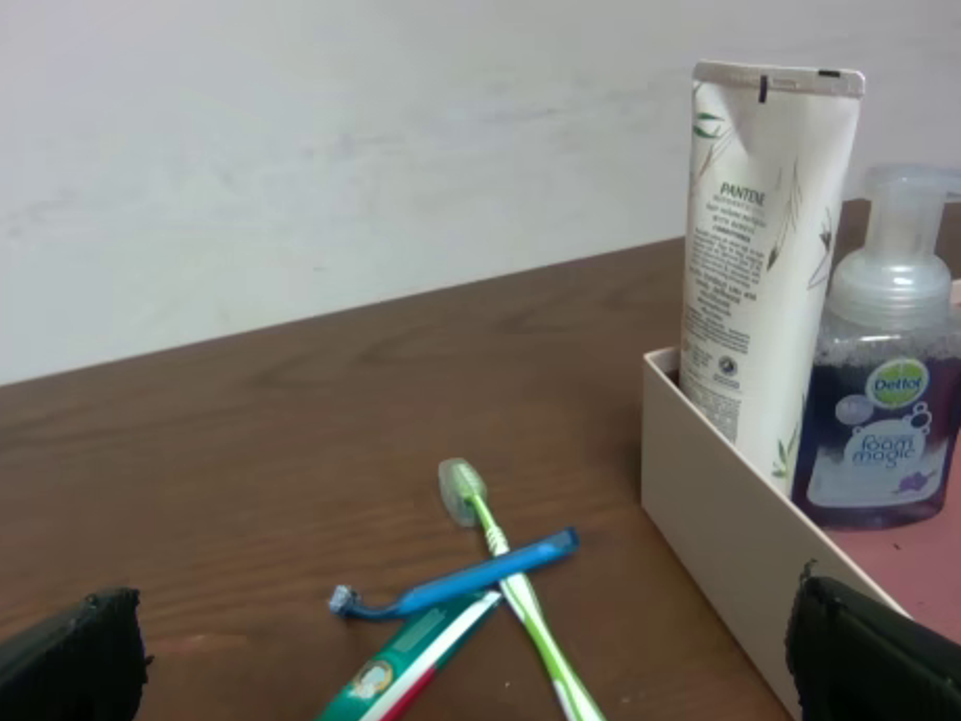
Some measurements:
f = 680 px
Q: If the camera had to face away from the bottle @ (903, 343), which way would it rotate, left or right?
A: left
Q: Is the tube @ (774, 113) most distant from the right or left edge of the photo?
A: left
